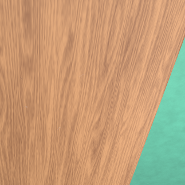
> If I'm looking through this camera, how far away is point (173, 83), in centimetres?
I'd estimate 127.2 cm.
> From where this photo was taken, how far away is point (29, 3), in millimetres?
362 mm, roughly.
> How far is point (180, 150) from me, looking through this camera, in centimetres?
158.5 cm from the camera.
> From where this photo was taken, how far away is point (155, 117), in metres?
It's about 1.409 m away.
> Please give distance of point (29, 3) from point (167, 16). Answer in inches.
Just about 6.6 in.
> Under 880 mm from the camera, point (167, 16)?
Yes.
